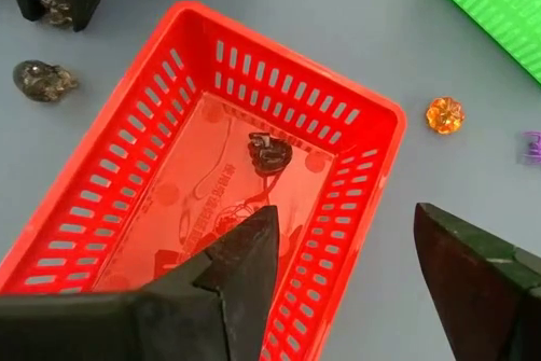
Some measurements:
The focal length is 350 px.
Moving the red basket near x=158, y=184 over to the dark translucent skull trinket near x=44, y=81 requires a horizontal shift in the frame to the left.
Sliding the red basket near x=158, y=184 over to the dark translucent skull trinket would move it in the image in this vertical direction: up.
